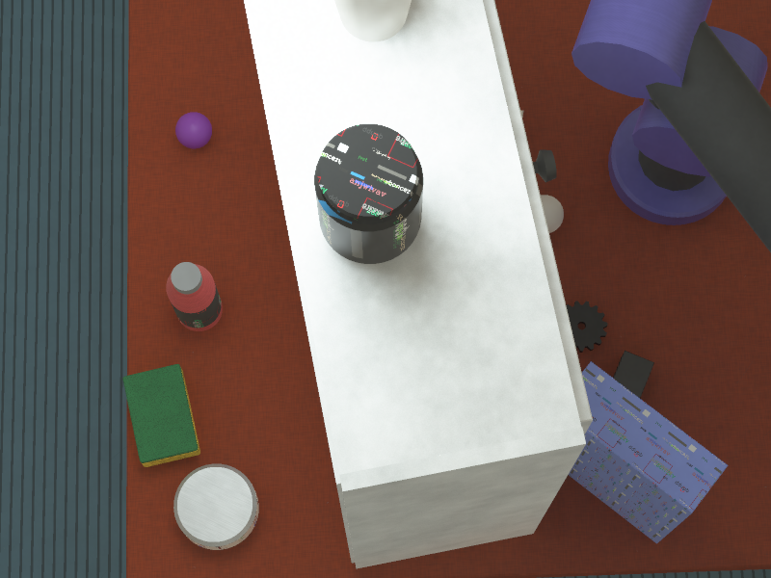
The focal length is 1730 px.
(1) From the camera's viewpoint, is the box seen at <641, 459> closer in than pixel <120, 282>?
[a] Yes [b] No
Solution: a
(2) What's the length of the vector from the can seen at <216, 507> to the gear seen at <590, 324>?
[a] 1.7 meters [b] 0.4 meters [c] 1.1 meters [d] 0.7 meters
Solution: b
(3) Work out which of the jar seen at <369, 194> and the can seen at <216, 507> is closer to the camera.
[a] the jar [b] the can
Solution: a
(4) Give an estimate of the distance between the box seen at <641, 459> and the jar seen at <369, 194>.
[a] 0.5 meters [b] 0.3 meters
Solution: a
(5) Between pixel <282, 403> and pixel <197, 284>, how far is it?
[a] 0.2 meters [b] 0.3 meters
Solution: a
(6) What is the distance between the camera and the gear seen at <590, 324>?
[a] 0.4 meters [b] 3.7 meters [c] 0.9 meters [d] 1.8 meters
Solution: d
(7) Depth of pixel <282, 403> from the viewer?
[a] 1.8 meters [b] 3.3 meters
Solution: a
